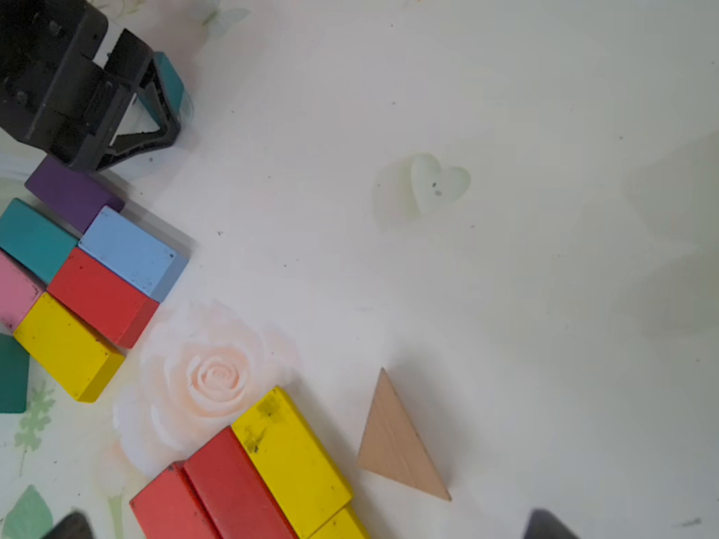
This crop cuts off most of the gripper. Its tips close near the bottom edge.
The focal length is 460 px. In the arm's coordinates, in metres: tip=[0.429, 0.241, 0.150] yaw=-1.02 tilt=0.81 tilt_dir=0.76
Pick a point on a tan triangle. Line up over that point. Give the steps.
Tan triangle: pixel (393, 453)
Going straight down, the gripper lands at: (366, 476)
Error right in the image ≈ 0.014 m
Error up in the image ≈ 0.010 m
Image right, in the arm's axes = (cos(yaw), sin(yaw)) = (cos(-1.02), sin(-1.02)) = (0.523, -0.852)
Image up, in the arm's axes = (-sin(yaw), cos(yaw)) = (0.852, 0.523)
Move = error right × image right + error up × image up = 0.014 × (0.523, -0.852) + 0.010 × (0.852, 0.523) = (0.016, -0.007) m
New position = tip + move = (0.429, 0.241) + (0.016, -0.007) = (0.445, 0.234) m
Distance to move = √(0.016² + (-0.007)²) = 0.017 m
Lined up before the move (within 0.02 m)? 0.017 < 0.02, so yes
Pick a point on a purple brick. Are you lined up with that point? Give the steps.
Purple brick: pixel (67, 189)
Going straight down, the gripper lands at: (366, 476)
Error right in the image ≈ -0.177 m
Error up in the image ≈ 0.147 m
Image right, in the arm's axes = (cos(yaw), sin(yaw)) = (cos(-1.02), sin(-1.02)) = (0.523, -0.852)
Image up, in the arm's axes = (-sin(yaw), cos(yaw)) = (0.852, 0.523)
Move = error right × image right + error up × image up = -0.177 × (0.523, -0.852) + 0.147 × (0.852, 0.523) = (0.033, 0.228) m
New position = tip + move = (0.429, 0.241) + (0.033, 0.228) = (0.462, 0.469) m
Distance to move = √(0.033² + 0.228²) = 0.230 m
Lined up (within 0.02 m)? 0.230 ≥ 0.02, so no
